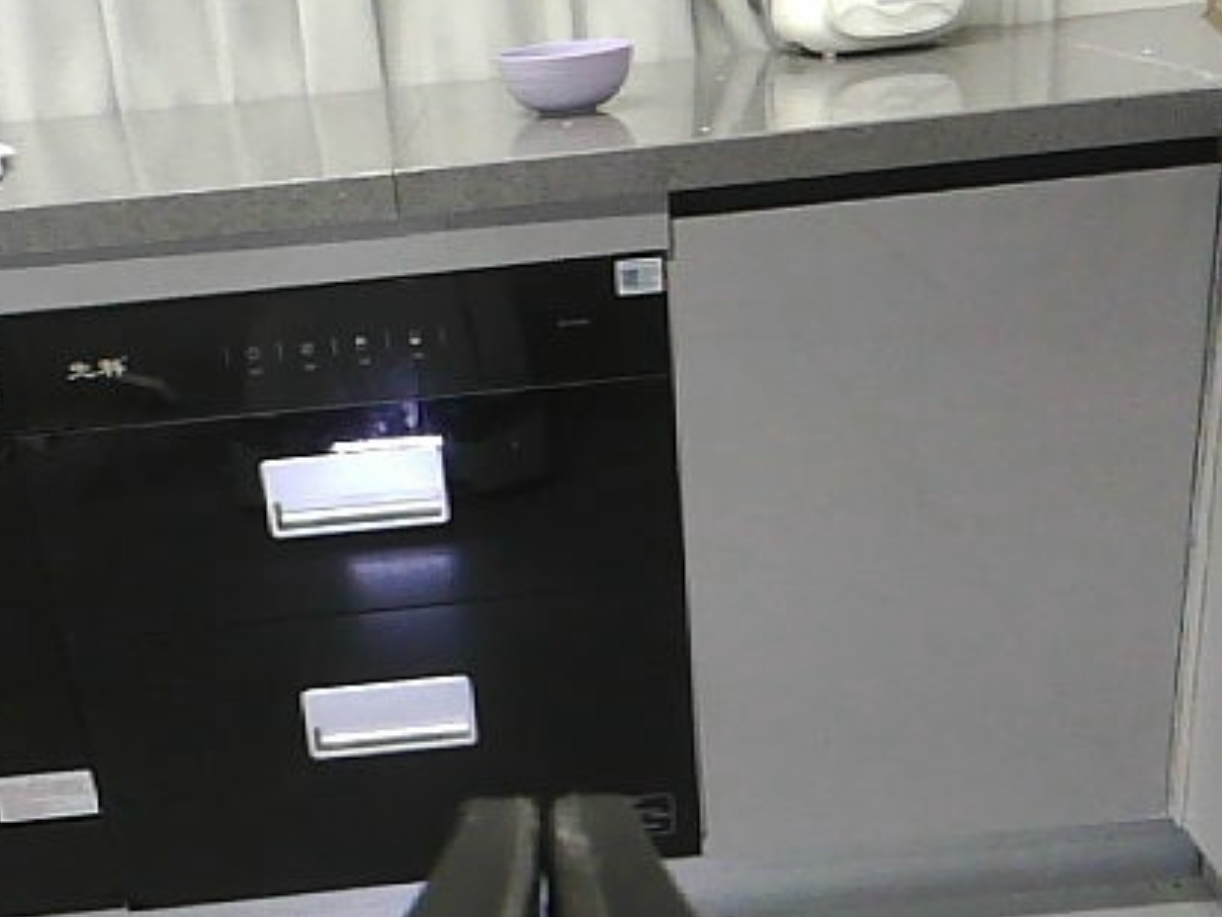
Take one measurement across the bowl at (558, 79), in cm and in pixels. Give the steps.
True span ≈ 11.3 cm
Endpoints: (506, 85), (627, 72)
Span in pixels = √((627 − 506)² + (85 − 72)²) = 122 px
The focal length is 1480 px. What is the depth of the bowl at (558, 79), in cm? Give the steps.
Distance from the camera = focal length × true span ÷ span in pixels = 1480 × 11.3 ÷ 122 = 137.1 cm
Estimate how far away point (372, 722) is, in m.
1.429
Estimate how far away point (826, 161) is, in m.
1.203
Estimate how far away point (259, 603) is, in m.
1.374
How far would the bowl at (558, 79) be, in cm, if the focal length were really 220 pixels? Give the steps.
Distance from the camera = focal length × true span ÷ span in pixels = 220 × 11.3 ÷ 122 = 20.4 cm
